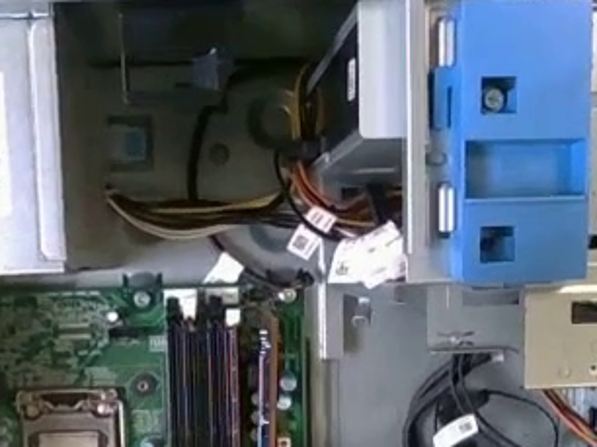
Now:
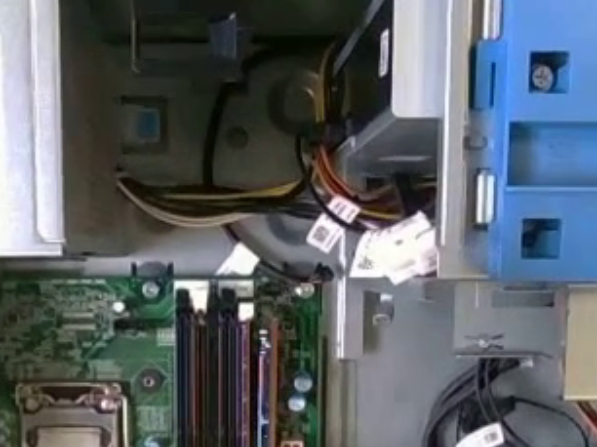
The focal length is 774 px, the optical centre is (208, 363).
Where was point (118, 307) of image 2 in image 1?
[111, 316]
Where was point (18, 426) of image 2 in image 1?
[20, 432]
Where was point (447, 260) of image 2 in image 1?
[414, 266]
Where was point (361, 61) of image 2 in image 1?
[333, 82]
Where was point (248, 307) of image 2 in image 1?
[235, 313]
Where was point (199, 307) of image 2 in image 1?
[189, 314]
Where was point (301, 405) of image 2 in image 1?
[287, 403]
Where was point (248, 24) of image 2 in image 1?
[228, 57]
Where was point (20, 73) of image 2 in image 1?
[21, 107]
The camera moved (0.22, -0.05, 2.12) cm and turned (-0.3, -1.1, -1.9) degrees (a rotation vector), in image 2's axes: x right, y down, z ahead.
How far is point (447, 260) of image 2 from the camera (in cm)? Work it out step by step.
Same point in image 1: (414, 266)
Lens distortion: small
Without the rotation = (414, 266) rotated by (0.3, 1.1, 1.9) degrees = (433, 269)
Shift in x = 433 − 447 = -14 px
Pixels from centre = 433 − 208 = 225 px
Depth = (focal length × move right − pixels from centre × move ahead) ÷ shift = (774 × 0.22 − 225 × 2.12) ÷ (-14) = (170.28 − 477) ÷ (-14) = -306.72 ÷ (-14) = 21.9 cm
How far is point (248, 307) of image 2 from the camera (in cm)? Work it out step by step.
Same point in image 1: (235, 313)
Lens distortion: small
Without the rotation = (235, 313) rotated by (0.3, 1.1, 1.9) degrees = (252, 310)
Shift in x = 252 − 248 = 4 px, too small to triangulate
Depth ≈ 34.3 cm
